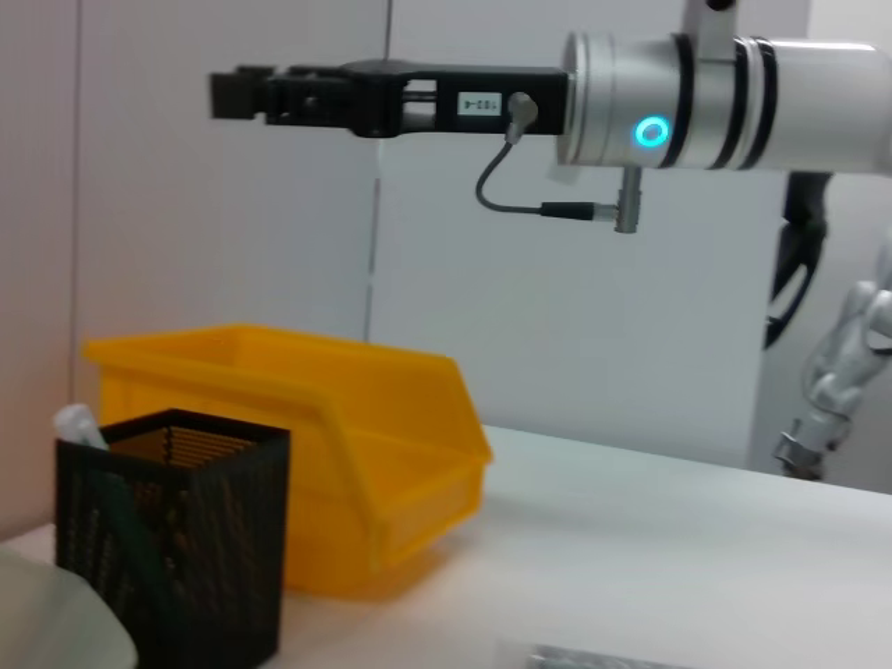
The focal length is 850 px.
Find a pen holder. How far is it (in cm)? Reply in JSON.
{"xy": [172, 514], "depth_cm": 33.6}
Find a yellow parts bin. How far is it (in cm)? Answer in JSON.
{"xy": [392, 453], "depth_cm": 56.8}
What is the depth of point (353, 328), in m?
0.889
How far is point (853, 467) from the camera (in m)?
2.360
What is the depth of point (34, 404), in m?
0.530
